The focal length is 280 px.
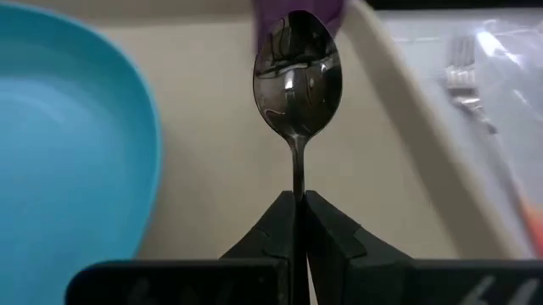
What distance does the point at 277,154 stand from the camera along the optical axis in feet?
0.612

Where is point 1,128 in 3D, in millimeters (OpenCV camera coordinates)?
(-176, -17, 175)

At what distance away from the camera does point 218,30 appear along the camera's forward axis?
0.243 m

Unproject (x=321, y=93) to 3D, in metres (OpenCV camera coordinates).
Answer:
(0.019, -0.025, 0.110)

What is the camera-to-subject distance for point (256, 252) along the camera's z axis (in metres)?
0.061

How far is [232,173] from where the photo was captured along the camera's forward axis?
17.6 cm

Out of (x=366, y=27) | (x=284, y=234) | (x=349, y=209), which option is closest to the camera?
(x=284, y=234)

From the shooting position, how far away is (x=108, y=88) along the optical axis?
0.613 ft

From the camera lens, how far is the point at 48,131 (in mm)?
177

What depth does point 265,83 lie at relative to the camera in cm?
11.3

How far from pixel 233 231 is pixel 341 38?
0.204 meters

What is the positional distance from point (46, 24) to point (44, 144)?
0.087 m

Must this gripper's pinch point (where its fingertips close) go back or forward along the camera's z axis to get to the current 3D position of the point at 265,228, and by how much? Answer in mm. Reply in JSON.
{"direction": "back", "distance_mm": 37}

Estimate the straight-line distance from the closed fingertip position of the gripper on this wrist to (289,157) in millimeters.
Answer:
80

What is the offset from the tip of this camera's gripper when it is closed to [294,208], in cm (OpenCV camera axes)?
(-0.3, -0.2, -2.2)

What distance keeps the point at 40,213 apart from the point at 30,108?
0.081 m

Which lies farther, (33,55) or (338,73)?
(33,55)

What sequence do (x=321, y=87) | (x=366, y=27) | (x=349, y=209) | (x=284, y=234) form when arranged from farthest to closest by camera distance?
(x=366, y=27) > (x=349, y=209) > (x=321, y=87) > (x=284, y=234)

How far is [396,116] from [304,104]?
133 millimetres

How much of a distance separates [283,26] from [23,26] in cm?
19.9

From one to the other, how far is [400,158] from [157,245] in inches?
6.64

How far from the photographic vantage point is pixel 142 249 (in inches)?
5.87

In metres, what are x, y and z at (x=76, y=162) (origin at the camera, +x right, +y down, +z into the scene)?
(-0.121, 0.004, 0.167)

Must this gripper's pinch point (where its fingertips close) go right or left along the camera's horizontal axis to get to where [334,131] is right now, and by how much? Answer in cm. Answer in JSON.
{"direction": "right", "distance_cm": 3.4}

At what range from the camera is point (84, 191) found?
159mm

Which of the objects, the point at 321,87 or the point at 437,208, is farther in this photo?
the point at 437,208
